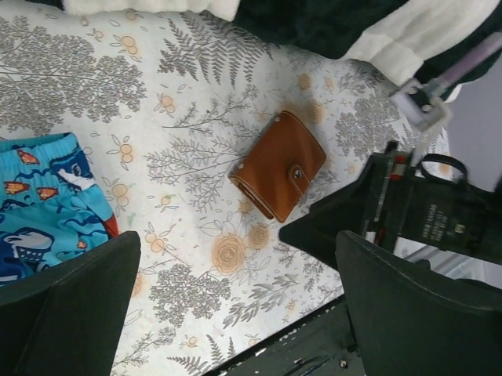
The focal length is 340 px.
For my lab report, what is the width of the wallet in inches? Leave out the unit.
3.0

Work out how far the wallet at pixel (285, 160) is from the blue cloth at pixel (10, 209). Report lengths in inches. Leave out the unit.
9.9

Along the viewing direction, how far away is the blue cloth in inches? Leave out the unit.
8.9

